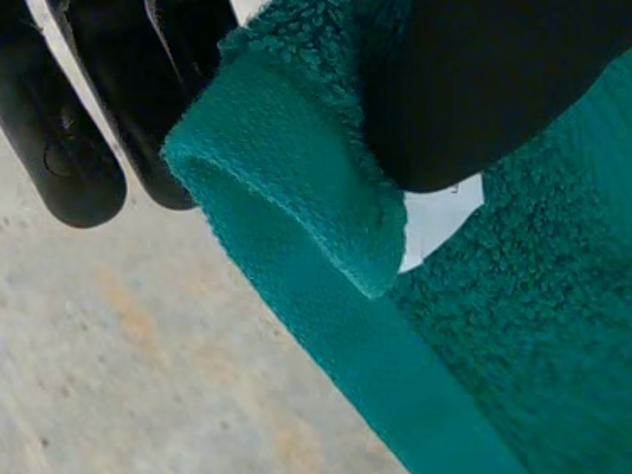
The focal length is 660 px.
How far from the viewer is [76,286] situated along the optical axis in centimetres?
54.5

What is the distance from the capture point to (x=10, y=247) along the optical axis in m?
0.561

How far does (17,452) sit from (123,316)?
0.131 metres

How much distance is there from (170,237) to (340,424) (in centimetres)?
20.6

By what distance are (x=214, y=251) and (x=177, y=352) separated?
0.088 m

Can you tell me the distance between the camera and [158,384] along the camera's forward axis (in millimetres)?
512

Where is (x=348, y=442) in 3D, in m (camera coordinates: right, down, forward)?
(0.023, 0.150, 0.489)

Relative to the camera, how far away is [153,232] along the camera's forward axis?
1.830ft

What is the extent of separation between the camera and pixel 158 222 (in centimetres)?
56.0

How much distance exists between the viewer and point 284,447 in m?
0.490

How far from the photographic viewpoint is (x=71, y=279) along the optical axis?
0.547 metres

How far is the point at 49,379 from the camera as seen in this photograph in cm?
51.8

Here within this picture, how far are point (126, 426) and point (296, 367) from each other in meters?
0.139

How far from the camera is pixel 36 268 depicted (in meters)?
0.553

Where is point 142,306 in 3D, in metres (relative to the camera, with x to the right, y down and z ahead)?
(-0.143, 0.057, 0.535)

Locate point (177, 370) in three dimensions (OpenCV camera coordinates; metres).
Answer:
(-0.109, 0.105, 0.515)
